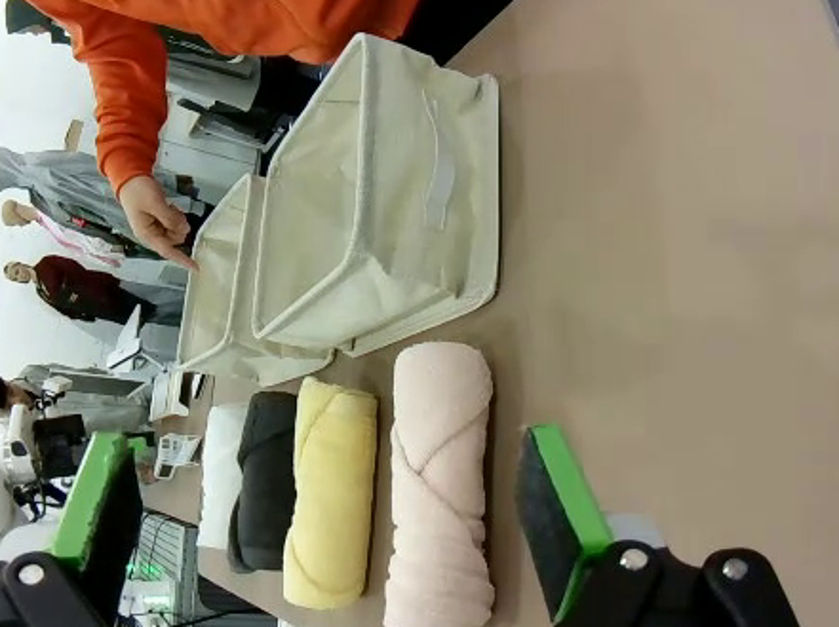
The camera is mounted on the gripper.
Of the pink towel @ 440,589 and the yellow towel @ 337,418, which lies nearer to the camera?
the pink towel
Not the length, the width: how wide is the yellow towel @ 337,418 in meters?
0.070 m
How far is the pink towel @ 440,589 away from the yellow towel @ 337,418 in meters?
0.232 m
